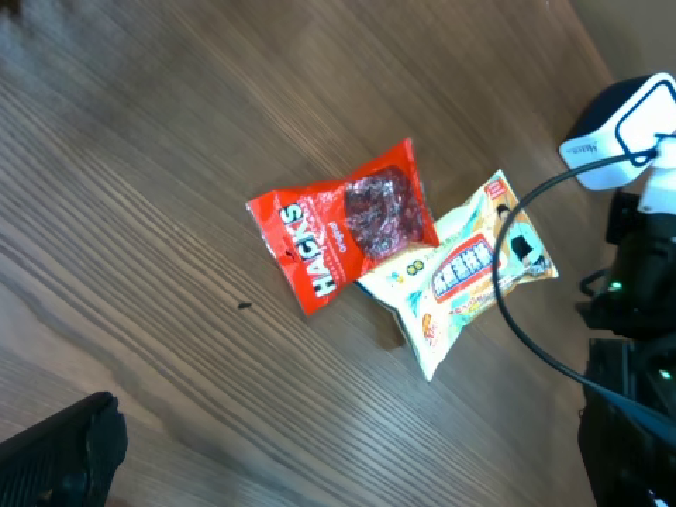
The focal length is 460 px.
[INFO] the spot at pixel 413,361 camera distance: 0.50 m
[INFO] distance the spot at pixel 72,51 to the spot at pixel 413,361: 0.42 m
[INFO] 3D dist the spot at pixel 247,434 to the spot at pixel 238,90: 0.31 m
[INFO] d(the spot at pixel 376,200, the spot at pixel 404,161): 0.05 m
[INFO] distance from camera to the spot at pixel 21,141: 0.34 m
